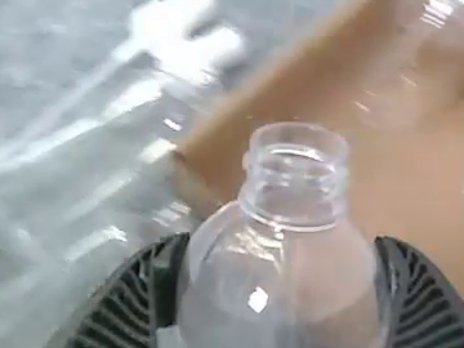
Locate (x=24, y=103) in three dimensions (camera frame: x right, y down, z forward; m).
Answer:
(-0.103, -0.035, 0.305)

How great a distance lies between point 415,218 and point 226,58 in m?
0.136

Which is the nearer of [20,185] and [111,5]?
[20,185]

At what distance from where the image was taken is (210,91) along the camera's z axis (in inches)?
12.49

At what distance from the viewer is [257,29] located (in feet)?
1.105

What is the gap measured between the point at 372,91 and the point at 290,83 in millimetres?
79

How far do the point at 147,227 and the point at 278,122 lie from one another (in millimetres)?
81

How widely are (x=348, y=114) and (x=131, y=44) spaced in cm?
12.4

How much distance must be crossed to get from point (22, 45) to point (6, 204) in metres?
0.087

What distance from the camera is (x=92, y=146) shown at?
11.80 inches

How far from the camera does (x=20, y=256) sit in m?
0.277

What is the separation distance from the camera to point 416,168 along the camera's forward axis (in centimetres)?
31.3

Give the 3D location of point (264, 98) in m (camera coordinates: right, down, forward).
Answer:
(0.015, -0.034, 0.260)

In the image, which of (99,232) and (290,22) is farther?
(290,22)

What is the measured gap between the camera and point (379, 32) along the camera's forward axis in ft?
1.005

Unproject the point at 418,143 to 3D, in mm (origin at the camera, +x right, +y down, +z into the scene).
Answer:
(105, -17, 318)

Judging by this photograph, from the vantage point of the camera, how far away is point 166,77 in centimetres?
31.8

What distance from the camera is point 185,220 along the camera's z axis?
0.289m

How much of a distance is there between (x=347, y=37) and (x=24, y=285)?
18.8cm

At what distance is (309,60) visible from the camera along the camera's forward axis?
0.871 ft
